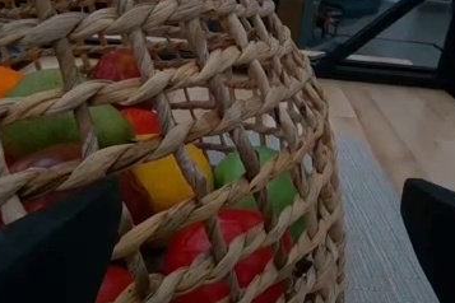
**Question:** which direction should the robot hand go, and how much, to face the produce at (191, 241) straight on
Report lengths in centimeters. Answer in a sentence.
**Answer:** The horizontal and vertical correction to target the produce at (191, 241) is 2.7 cm left and 4.6 cm down.

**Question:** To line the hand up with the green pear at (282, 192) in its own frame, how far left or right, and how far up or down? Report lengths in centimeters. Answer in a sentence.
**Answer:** The alignment correction needed for the green pear at (282, 192) in the gripper's frame is 1.3 cm right and 4.0 cm down.

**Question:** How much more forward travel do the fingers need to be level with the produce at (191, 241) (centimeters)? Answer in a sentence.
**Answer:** In the gripper's forward direction, the gap from the tips to the produce at (191, 241) measures 4.6 cm.

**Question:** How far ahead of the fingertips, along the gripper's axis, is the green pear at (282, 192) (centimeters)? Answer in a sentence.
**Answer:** The axial distance from the jaws to the green pear at (282, 192) is 7.5 cm.

